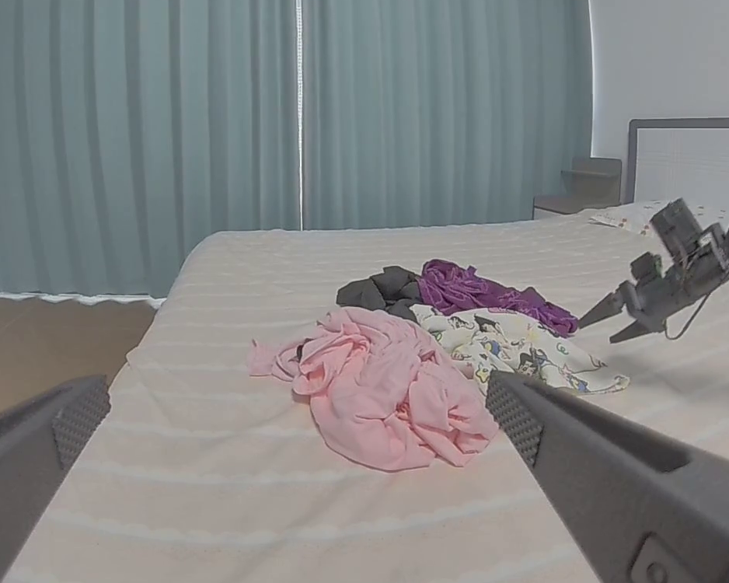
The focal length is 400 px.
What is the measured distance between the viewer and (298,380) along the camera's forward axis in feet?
1.85

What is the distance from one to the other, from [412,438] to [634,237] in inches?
52.51

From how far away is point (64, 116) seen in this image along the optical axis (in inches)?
52.26

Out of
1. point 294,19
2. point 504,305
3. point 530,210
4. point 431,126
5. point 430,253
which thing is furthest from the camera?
point 530,210

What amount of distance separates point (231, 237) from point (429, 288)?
2.947 ft

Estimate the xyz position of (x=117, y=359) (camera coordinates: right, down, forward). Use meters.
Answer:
(-0.883, 0.292, 1.332)

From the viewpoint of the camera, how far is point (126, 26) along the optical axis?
1.26 meters

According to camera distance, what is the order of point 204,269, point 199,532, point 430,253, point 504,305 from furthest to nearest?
1. point 430,253
2. point 204,269
3. point 504,305
4. point 199,532

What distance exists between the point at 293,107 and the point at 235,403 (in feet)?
4.55

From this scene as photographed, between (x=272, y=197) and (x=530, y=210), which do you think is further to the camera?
(x=530, y=210)

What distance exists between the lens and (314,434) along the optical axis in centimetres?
49.9

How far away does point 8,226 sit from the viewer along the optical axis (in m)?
1.44

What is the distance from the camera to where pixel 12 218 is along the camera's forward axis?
1435mm

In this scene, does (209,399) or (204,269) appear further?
(204,269)

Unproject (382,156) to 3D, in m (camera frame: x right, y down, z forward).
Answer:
(0.093, -0.598, 1.747)

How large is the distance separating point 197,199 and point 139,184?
281mm

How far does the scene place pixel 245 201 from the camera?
5.447 feet

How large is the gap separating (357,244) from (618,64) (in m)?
1.69

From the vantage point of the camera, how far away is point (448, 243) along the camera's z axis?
53.80 inches

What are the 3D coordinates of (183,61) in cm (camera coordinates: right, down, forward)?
(-75.1, -94.3, 137.9)

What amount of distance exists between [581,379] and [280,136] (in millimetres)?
1448

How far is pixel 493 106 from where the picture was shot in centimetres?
181.8
